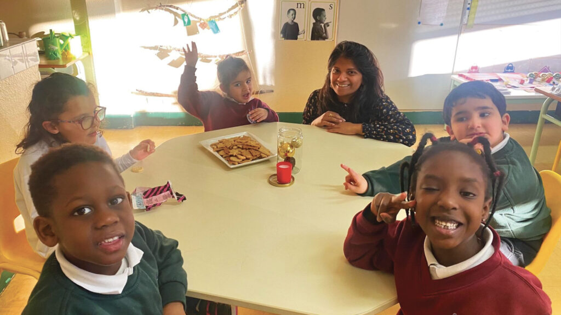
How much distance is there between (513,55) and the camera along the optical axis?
3758 mm

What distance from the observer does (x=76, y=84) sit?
4.31ft

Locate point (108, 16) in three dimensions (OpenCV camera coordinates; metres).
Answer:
(-1.49, -1.23, 3.44)

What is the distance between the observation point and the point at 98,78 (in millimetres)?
3613

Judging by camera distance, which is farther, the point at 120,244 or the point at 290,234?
the point at 290,234

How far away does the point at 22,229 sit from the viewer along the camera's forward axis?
1.48 m

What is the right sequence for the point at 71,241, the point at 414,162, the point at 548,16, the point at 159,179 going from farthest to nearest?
1. the point at 548,16
2. the point at 159,179
3. the point at 414,162
4. the point at 71,241

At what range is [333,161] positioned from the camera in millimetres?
1633

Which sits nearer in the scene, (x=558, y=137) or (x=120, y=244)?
(x=120, y=244)

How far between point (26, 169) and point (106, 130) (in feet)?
8.68

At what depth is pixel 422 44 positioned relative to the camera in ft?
12.1

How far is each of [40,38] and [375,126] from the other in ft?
8.69

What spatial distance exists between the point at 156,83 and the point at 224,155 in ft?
7.65

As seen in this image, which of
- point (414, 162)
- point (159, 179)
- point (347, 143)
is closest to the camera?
point (414, 162)

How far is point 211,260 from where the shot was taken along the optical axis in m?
1.04

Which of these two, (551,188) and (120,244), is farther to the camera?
(551,188)

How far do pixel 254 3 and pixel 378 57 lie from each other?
1.25m

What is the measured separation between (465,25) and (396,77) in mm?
751

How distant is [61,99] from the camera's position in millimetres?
1270

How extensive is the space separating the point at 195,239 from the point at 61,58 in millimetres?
2694

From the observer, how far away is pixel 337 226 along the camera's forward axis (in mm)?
1186

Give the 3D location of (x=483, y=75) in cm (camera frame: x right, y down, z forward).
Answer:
(181, -74, 354)

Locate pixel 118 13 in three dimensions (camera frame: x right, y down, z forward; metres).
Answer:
(-1.41, -1.25, 3.45)
